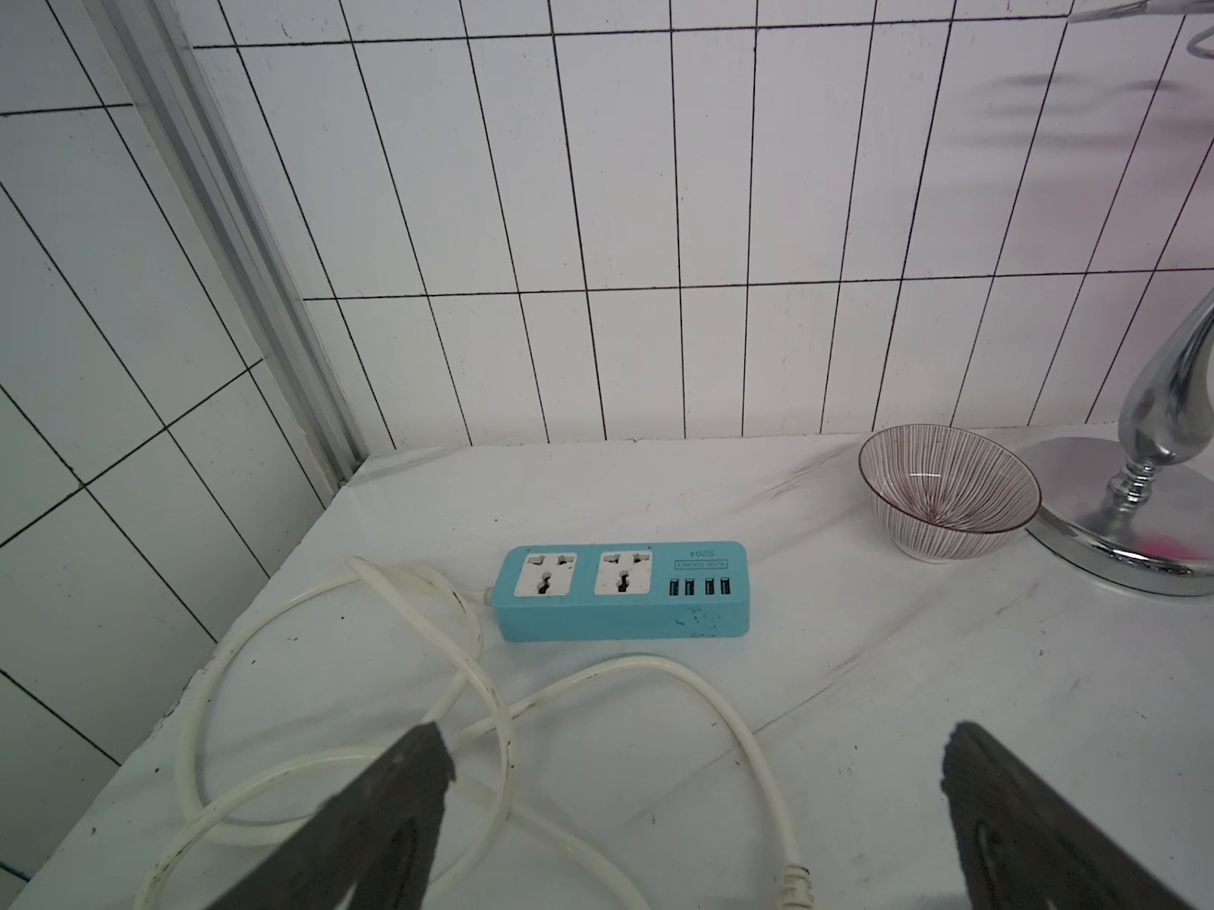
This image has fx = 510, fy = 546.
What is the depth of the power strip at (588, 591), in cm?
30.2
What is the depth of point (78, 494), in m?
0.29
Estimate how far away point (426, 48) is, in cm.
32.9
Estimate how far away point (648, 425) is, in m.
0.48
